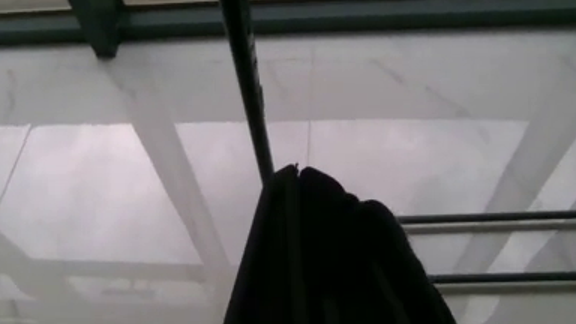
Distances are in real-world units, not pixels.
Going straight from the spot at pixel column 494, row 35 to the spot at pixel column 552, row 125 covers thirty-three centimetres.
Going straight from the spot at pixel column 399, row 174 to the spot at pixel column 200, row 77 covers sixty-two centimetres.
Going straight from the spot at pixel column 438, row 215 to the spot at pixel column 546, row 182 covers twenty-eight centimetres.
